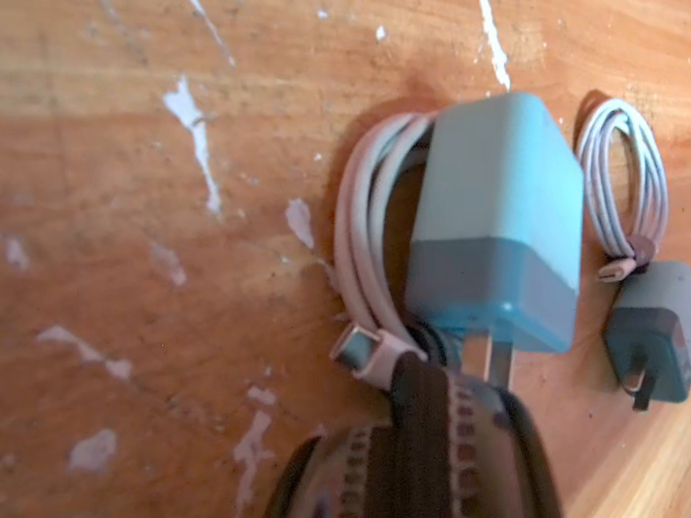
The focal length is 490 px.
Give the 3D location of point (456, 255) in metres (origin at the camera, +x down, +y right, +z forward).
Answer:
(-0.001, 0.022, 0.094)

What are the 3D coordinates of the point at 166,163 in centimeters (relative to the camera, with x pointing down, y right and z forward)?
(-1.5, -2.9, 8.7)

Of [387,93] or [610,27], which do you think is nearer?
[387,93]

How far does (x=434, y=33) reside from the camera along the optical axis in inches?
5.22

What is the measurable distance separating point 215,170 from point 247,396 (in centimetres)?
4.0

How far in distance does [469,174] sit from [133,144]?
61 mm

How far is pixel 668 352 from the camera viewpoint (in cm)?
17.9

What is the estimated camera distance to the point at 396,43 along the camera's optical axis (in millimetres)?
123

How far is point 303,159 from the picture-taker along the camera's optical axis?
105mm

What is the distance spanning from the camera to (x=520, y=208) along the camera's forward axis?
0.09m

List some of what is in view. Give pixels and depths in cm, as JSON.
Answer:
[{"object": "loose teal cube adapter", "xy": [496, 212], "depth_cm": 9.2}]

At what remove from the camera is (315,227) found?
10.6 centimetres

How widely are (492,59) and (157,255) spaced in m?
0.12

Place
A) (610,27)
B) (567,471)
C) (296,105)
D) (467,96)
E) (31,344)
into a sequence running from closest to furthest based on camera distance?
(31,344) → (296,105) → (467,96) → (567,471) → (610,27)

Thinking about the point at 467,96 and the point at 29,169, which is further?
the point at 467,96

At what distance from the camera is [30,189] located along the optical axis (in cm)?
7.6

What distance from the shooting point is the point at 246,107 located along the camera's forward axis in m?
0.10

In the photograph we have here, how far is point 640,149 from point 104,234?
0.22 m
